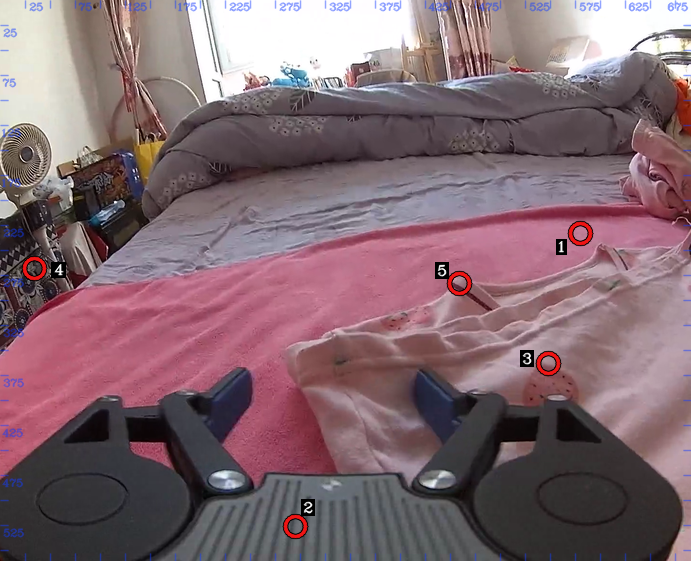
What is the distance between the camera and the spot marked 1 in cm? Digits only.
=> 34.9
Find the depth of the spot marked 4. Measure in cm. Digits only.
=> 99.5
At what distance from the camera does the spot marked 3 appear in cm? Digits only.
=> 15.3
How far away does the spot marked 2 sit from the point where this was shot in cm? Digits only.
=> 4.5
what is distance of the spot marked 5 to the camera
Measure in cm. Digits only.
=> 23.1
